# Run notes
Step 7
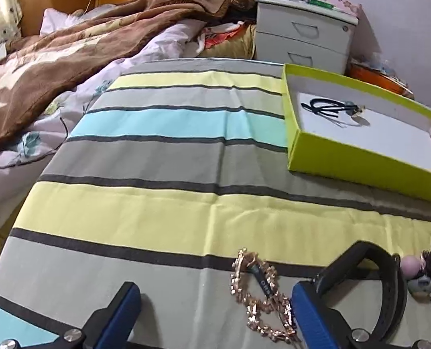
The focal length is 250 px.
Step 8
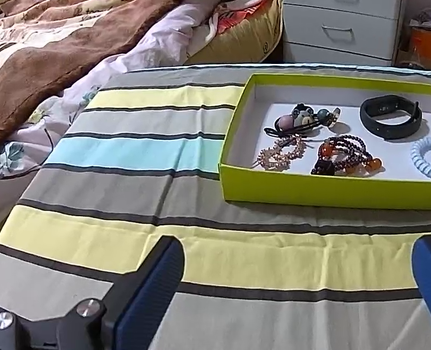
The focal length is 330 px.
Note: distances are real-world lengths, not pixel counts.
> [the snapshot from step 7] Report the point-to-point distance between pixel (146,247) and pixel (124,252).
13 millimetres
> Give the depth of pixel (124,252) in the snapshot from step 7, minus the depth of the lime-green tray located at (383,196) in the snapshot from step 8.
-84 millimetres
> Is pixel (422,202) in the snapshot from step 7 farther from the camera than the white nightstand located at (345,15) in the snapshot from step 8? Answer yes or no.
no
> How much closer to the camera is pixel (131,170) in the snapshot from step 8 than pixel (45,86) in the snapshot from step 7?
134 millimetres
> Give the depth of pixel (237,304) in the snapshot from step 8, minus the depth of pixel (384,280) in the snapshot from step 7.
80 millimetres
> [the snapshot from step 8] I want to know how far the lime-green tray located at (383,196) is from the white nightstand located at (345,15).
907 millimetres
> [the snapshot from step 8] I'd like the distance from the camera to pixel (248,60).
984 millimetres
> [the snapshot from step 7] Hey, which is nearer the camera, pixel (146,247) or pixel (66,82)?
pixel (146,247)
